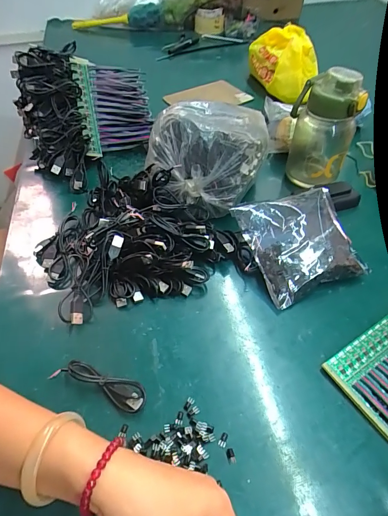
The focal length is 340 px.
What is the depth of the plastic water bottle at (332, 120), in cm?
52.6
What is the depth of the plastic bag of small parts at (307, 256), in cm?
43.8
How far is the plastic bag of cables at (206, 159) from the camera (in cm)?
50.1
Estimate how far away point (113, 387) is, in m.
0.332
